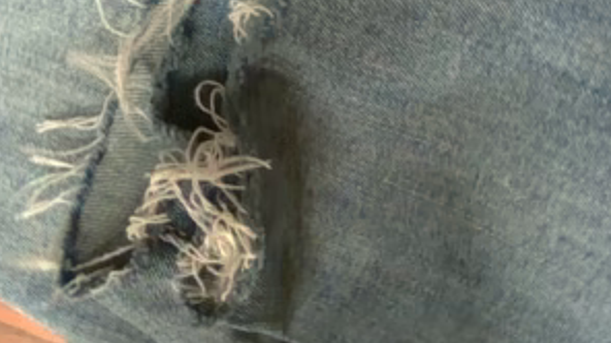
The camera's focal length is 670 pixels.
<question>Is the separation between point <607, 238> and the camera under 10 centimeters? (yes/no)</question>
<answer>No</answer>
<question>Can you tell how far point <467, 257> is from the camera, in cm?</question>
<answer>17.3</answer>
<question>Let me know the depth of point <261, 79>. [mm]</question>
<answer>164</answer>
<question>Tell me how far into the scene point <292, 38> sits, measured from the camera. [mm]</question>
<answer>159</answer>
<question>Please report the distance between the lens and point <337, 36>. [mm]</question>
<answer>157</answer>
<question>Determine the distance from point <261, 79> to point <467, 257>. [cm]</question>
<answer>6.9</answer>
